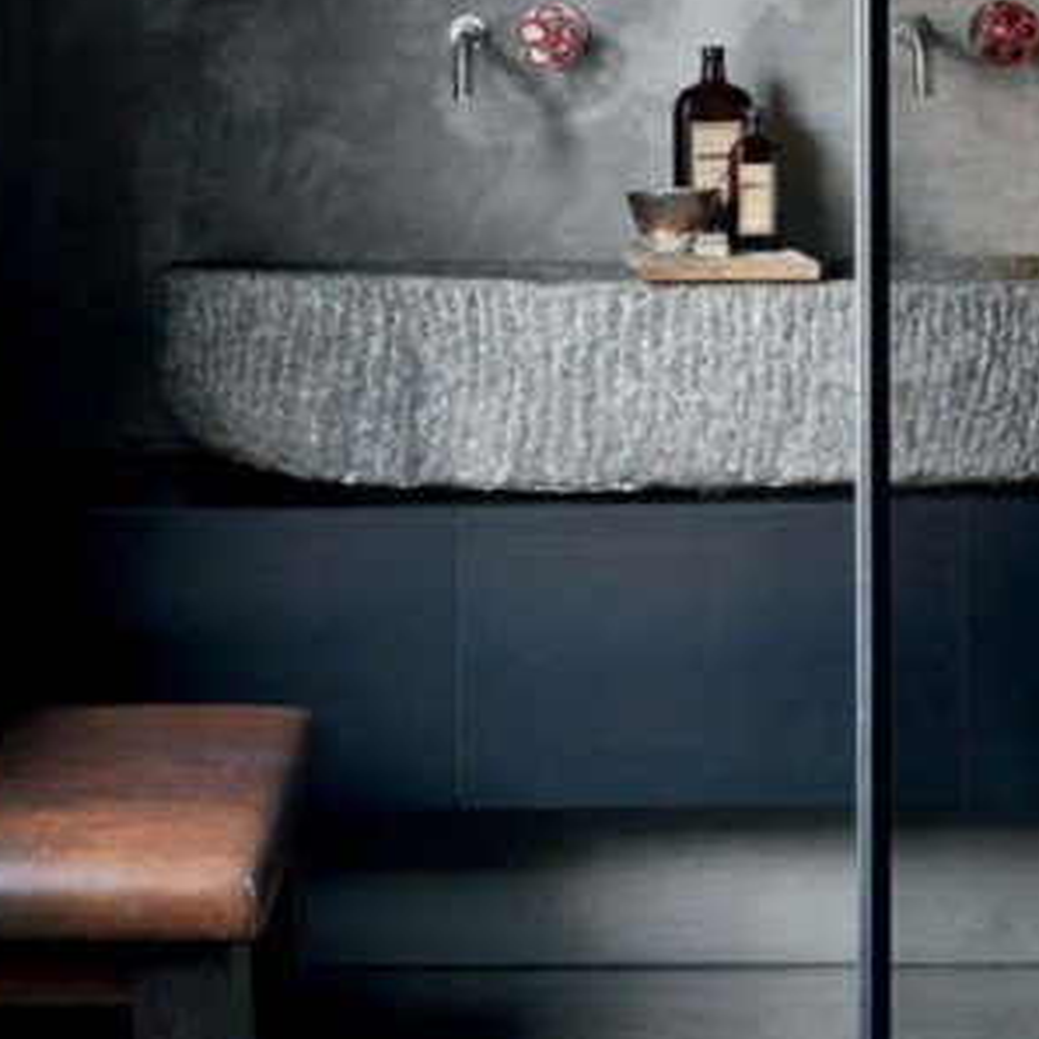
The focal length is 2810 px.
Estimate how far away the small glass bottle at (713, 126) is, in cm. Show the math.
Edge pixels: (722, 46), (680, 188)
True span ≈ 21.6 cm
Span in pixels = √((722 − 680)² + (188 − 46)²) = 148 px
Distance from the camera = focal length × true span ÷ span in pixels = 2810 × 21.6 ÷ 148 = 410.1 cm
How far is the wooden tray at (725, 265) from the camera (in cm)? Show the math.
Edge pixels: (629, 268), (821, 267)
True span ≈ 25.2 cm
Span in pixels = √((821 − 629)² + (268 − 267)²) = 192 px
Distance from the camera = focal length × true span ÷ span in pixels = 2810 × 25.2 ÷ 192 = 368.8 cm
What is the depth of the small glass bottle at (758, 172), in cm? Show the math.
Edge pixels: (754, 110), (754, 250)
True span ≈ 19.6 cm
Span in pixels = 250 − 110 = 140 px
Distance from the camera = focal length × true span ÷ span in pixels = 2810 × 19.6 ÷ 140 = 393.4 cm
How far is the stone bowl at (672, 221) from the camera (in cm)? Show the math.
Edge pixels: (628, 212), (718, 212)
True span ≈ 12.4 cm
Span in pixels = 718 − 628 = 90 px
Distance from the camera = focal length × true span ÷ span in pixels = 2810 × 12.4 ÷ 90 = 387.2 cm
